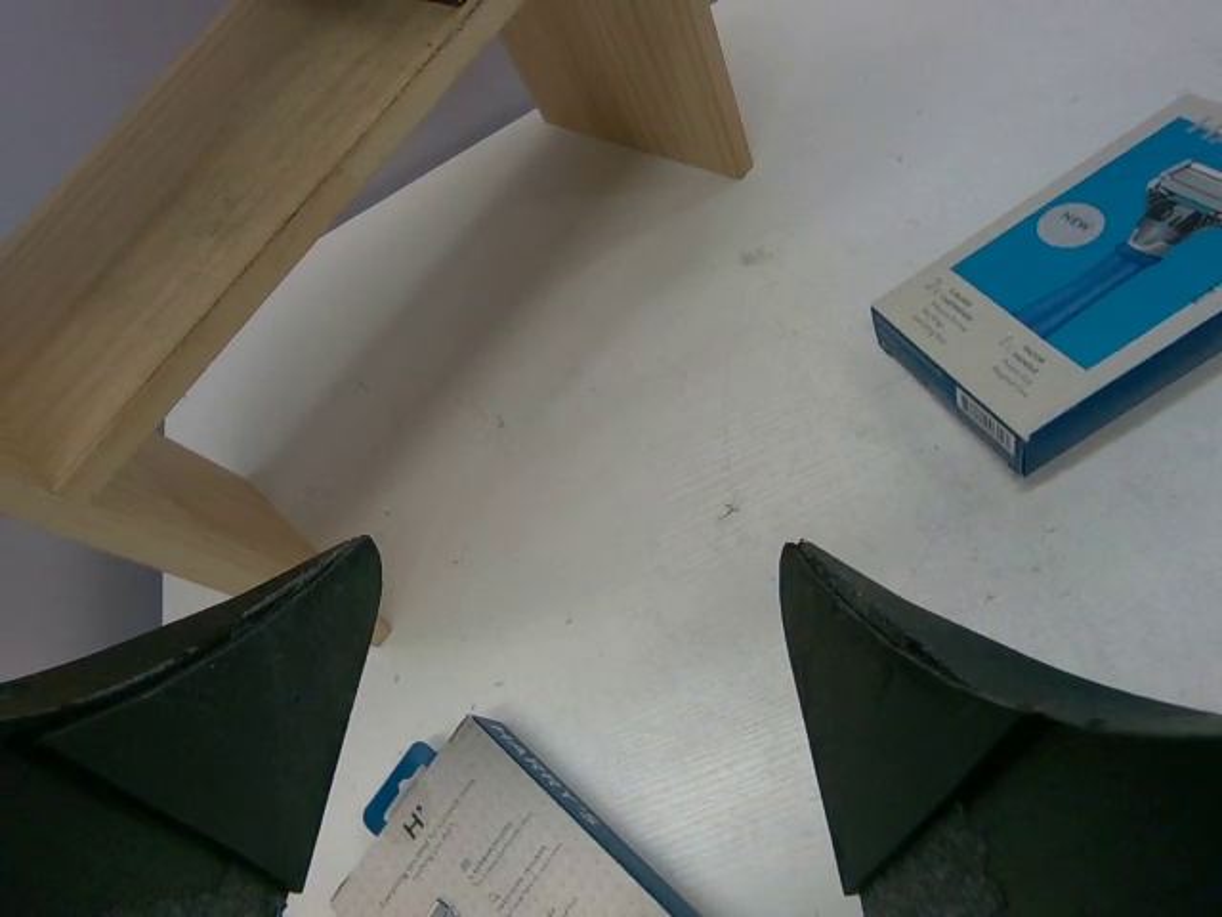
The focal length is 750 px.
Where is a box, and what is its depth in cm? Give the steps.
Position in the image: (1083, 300)
Endpoints: (1033, 199), (1159, 388)
Span in pixels = √((1159 − 1033)² + (388 − 199)²) = 227 px
Real span ≈ 11.2 cm
Distance from the camera = focal length × real span ÷ span in pixels = 750 × 11.2 ÷ 227 = 37.0 cm
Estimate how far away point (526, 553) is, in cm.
44.2
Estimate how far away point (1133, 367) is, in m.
0.325
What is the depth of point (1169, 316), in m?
0.327
